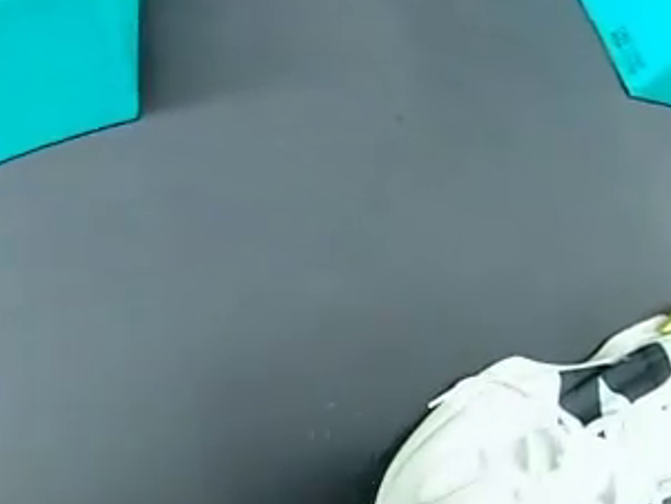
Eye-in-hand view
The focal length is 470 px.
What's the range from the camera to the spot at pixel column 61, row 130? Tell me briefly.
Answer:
Maybe 26.0cm.
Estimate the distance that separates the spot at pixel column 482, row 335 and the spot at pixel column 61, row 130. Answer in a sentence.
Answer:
The distance is about 30.1cm.
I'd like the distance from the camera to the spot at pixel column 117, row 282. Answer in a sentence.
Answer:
Its depth is about 25.4cm.
